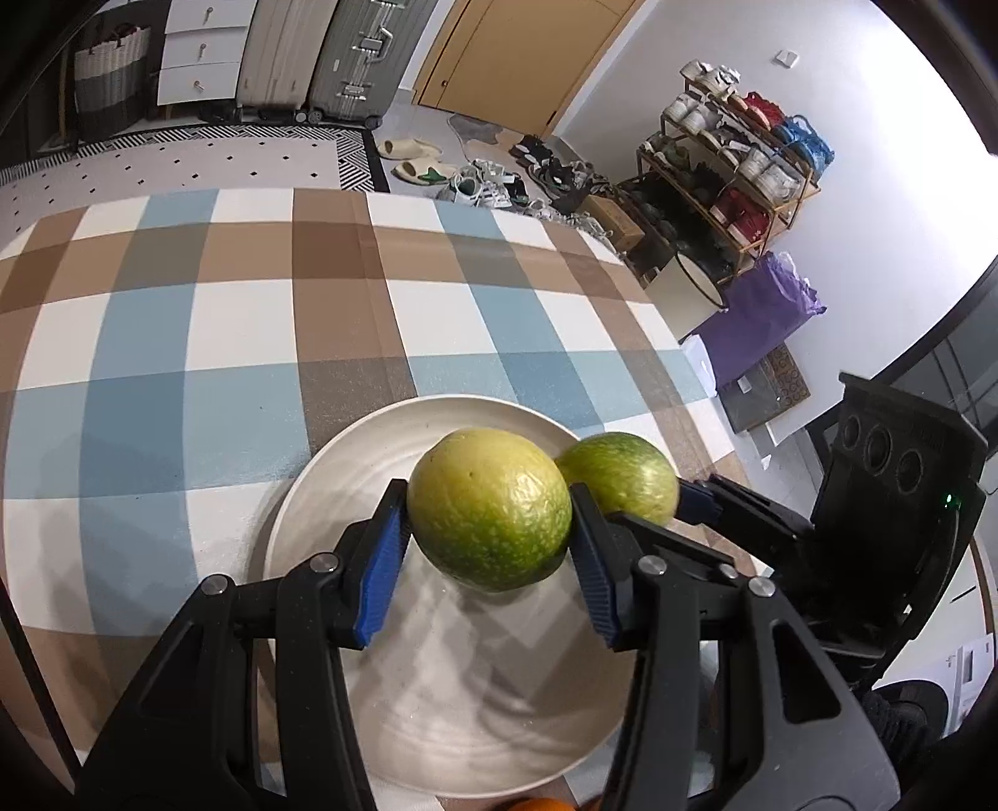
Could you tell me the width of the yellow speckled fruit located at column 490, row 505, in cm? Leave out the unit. 4.7
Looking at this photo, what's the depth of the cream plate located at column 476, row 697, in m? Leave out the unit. 0.146
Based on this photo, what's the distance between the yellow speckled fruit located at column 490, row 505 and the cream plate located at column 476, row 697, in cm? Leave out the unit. 13.4
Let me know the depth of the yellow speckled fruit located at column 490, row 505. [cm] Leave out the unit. 9.5
